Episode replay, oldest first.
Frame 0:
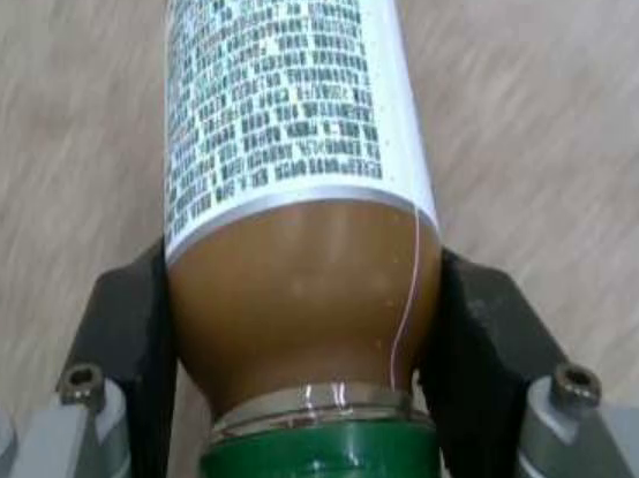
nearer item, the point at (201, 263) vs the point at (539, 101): point at (201, 263)
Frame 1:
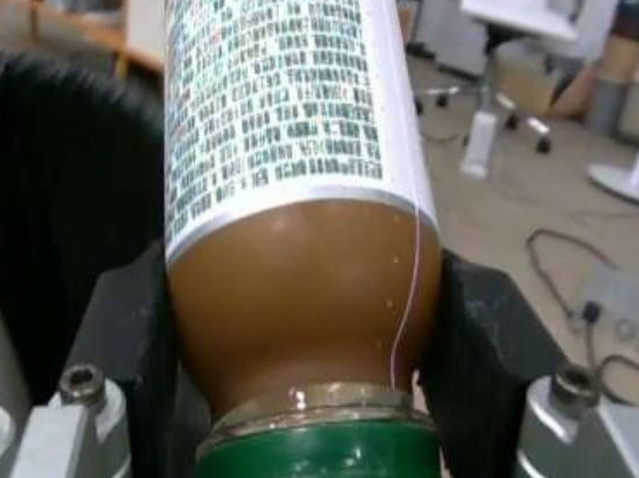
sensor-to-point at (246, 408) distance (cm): 10
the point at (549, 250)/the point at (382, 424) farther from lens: point at (549, 250)
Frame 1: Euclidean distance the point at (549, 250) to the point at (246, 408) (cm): 162
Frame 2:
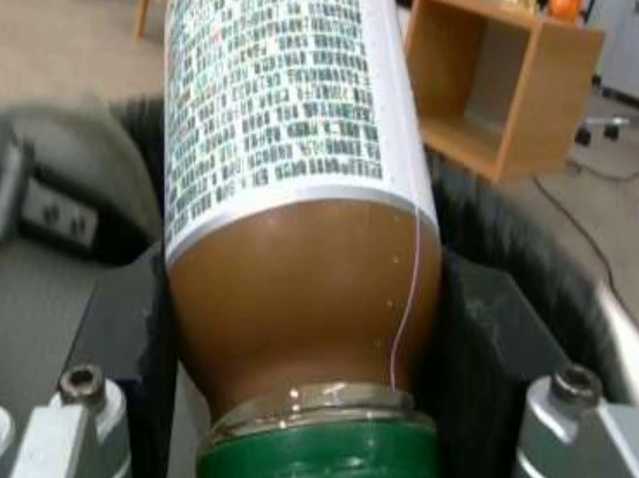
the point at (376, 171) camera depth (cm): 10
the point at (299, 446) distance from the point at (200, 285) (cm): 3
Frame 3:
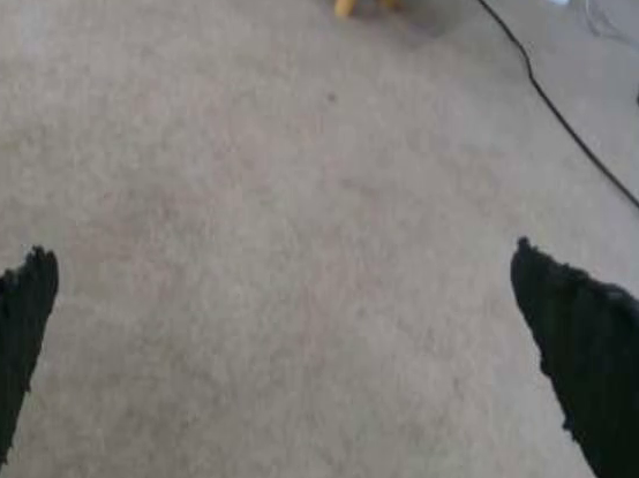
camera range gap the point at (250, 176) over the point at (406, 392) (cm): 13
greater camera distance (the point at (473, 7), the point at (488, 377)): point at (473, 7)
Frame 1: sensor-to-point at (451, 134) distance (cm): 244
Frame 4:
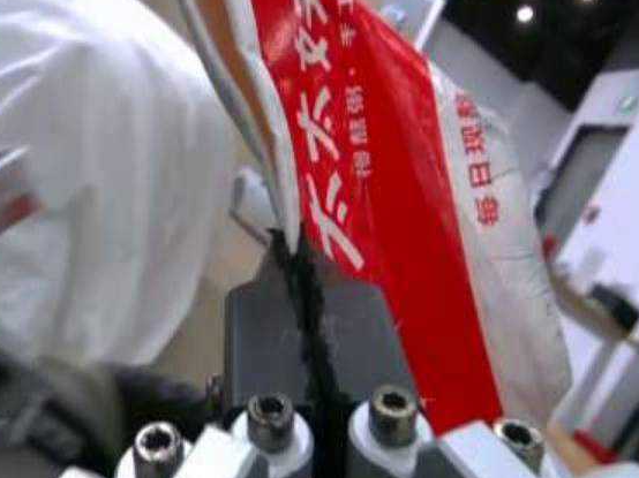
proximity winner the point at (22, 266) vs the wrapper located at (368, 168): wrapper located at (368, 168)
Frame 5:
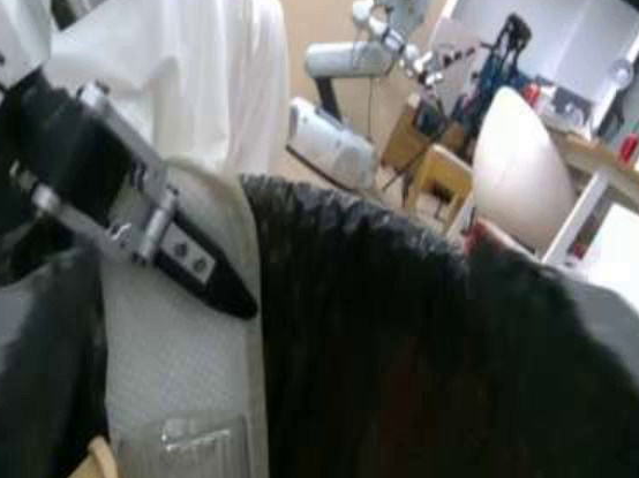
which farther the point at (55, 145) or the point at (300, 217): point at (300, 217)
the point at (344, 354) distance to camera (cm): 27
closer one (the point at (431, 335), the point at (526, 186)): point at (431, 335)
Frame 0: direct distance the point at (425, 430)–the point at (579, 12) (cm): 13
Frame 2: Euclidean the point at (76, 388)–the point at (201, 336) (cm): 3
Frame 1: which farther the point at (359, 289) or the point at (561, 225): point at (561, 225)
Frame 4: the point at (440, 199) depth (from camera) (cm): 16
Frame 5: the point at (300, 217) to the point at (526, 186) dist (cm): 254
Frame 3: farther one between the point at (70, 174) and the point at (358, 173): point at (358, 173)
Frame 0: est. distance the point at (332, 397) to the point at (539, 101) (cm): 11
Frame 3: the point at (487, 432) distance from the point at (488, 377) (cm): 6
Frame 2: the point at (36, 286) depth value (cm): 19
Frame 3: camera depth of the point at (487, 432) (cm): 52
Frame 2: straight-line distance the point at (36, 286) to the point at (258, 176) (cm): 13
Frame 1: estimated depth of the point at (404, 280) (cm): 11
